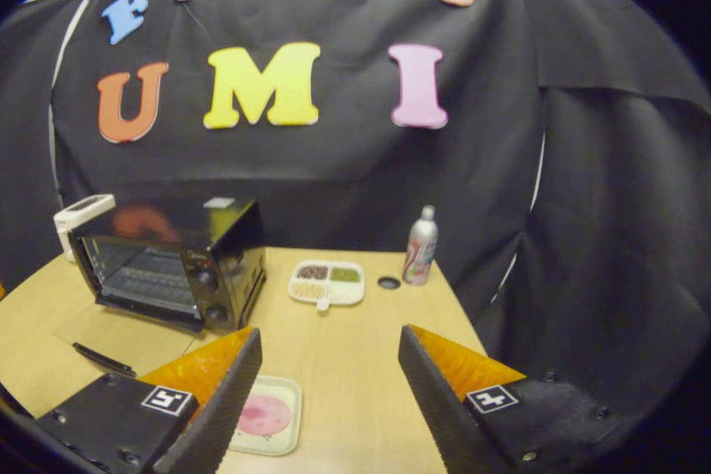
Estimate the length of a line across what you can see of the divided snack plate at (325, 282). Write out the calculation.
Actual span ≈ 16.4 cm
Edges: (290, 283), (363, 288)
Apparent span = √((363 - 290)² + (288 - 283)²) = 73 px
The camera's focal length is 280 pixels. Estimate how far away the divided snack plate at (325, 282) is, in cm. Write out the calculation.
Depth = focal length · actual span / apparent span = 280 · 16.4 / 73 = 62.9 cm
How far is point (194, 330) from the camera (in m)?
0.412
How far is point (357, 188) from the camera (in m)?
0.832
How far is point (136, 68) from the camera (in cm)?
63.7
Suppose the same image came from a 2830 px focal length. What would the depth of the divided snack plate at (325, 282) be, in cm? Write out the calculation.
Depth = focal length · actual span / apparent span = 2830 · 16.4 / 73 = 635.8 cm
